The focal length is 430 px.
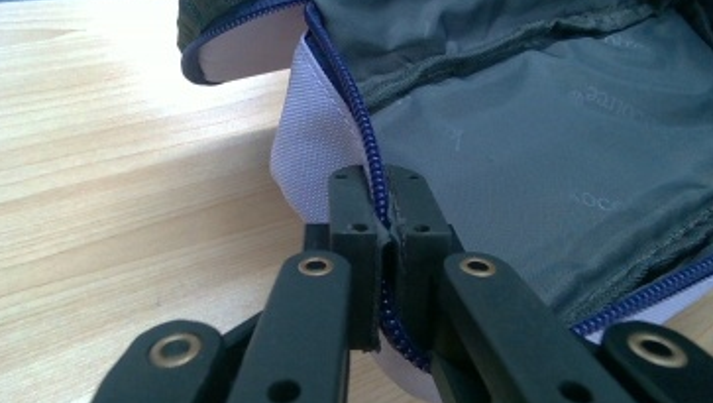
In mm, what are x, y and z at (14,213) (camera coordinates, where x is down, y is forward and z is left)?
(5, 188, 155)

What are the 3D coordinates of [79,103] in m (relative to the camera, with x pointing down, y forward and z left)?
(-0.055, 0.233, 0.154)

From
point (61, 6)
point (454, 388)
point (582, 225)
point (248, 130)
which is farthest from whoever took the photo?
point (61, 6)

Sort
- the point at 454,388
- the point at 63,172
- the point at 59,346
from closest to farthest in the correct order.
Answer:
the point at 454,388 → the point at 59,346 → the point at 63,172

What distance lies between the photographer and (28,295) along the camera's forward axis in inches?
6.64

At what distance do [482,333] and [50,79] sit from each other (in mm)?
277

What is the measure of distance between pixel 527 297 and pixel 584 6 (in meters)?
0.165

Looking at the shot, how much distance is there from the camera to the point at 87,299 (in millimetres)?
172

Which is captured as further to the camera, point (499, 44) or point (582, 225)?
point (499, 44)

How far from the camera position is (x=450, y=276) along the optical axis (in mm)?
72

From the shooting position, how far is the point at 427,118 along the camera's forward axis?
0.453 ft

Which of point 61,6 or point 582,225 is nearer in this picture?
point 582,225

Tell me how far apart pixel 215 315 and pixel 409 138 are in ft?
0.370

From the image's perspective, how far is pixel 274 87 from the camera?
27.2 centimetres

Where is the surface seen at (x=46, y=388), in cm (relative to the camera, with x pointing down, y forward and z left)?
(6.9, 15.1, 11.4)

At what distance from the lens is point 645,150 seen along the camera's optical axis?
6.23 inches

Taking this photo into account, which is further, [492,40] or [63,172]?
[63,172]

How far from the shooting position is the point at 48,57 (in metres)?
0.248

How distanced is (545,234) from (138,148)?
0.200 meters

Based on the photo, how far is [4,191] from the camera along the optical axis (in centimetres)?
19.3

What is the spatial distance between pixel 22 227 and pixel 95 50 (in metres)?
0.129

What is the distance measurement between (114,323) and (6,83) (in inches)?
6.36

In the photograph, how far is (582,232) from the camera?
12.9 cm
